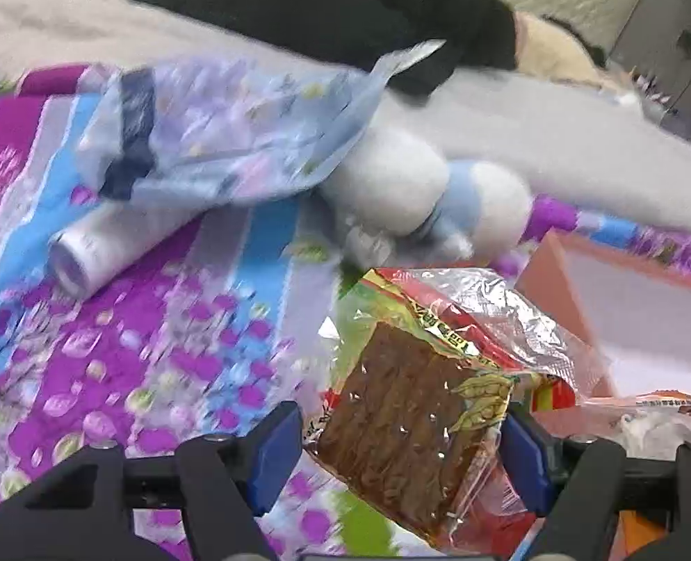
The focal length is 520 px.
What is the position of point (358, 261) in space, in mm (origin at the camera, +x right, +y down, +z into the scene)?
(11, -18, 467)

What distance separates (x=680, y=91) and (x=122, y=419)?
7.830 ft

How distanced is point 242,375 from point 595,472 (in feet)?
1.093

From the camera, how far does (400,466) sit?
5.31 inches

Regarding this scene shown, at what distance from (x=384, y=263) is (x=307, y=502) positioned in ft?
0.758

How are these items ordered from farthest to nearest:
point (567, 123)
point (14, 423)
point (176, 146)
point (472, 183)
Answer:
point (567, 123)
point (472, 183)
point (176, 146)
point (14, 423)

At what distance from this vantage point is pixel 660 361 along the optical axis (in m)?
0.533

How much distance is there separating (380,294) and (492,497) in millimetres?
71

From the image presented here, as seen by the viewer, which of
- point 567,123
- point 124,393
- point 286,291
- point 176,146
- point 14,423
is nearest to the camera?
point 14,423

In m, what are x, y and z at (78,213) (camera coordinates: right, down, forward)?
(-0.252, -0.063, 0.441)

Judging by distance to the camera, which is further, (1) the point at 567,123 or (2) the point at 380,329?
(1) the point at 567,123

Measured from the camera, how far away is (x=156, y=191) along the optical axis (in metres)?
0.376

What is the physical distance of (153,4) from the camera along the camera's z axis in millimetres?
717

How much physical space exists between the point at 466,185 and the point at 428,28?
492 millimetres

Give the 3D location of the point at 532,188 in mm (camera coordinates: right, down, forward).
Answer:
(245, -123, 652)

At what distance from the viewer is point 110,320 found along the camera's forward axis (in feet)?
1.219

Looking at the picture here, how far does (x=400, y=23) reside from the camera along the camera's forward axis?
0.781 metres

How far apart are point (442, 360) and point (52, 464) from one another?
0.271 meters

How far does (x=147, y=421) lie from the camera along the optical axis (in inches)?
12.77

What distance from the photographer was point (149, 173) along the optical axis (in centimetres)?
37.7

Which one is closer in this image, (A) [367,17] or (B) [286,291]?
(B) [286,291]

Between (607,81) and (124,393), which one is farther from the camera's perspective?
(607,81)

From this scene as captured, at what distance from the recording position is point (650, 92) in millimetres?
1866
